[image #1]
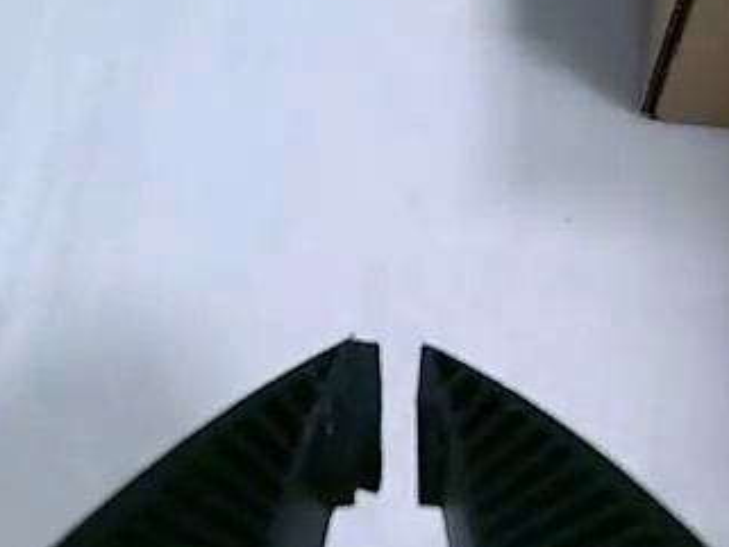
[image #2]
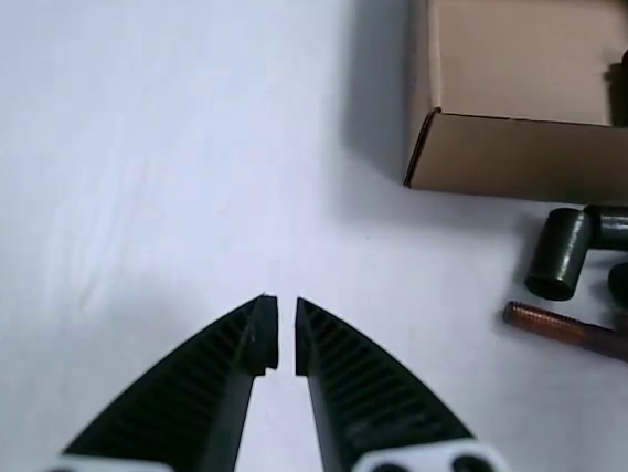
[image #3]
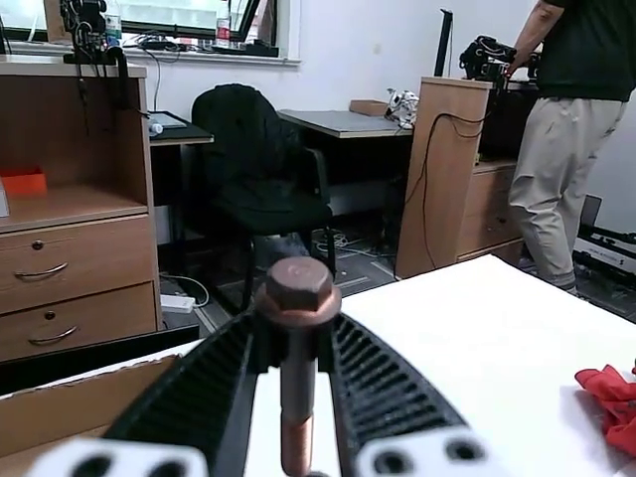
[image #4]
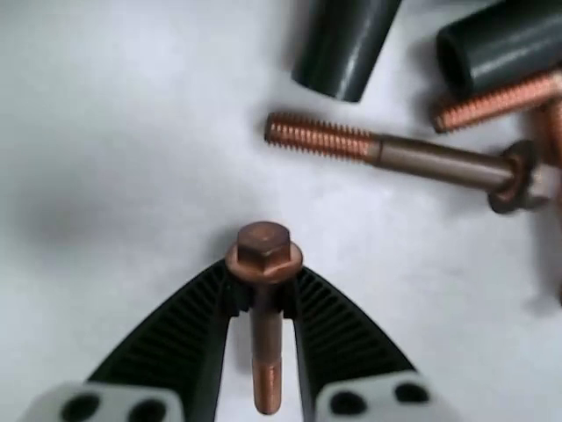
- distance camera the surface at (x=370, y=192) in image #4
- The surface at (x=370, y=192) in image #4 sits about 12.0 centimeters away.
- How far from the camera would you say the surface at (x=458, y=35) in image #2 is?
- Roughly 27.1 centimeters.
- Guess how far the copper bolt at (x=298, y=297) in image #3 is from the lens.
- Around 11.3 centimeters.
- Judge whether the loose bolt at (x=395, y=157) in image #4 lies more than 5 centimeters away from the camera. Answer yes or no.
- Yes
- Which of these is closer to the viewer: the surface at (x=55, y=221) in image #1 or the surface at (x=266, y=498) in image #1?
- The surface at (x=266, y=498) in image #1, by the look of it.
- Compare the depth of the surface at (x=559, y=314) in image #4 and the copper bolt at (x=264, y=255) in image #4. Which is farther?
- The surface at (x=559, y=314) in image #4, it's more distant.
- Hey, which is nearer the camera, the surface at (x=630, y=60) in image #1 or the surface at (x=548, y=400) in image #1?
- That would be the surface at (x=548, y=400) in image #1.
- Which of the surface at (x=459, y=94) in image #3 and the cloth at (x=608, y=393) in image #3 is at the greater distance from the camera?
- The surface at (x=459, y=94) in image #3 is further away.
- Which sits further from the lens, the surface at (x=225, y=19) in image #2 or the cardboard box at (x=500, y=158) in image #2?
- The surface at (x=225, y=19) in image #2, it's more distant.
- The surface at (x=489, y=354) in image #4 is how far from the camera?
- The camera is 14.6 centimeters from the surface at (x=489, y=354) in image #4.
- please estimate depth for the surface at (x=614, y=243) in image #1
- Its depth is about 20.8 centimeters.
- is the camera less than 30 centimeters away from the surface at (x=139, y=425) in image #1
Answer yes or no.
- Yes
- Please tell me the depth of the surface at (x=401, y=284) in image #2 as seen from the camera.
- I'd estimate 20.4 centimeters.
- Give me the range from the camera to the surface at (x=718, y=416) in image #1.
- Around 19.1 centimeters.
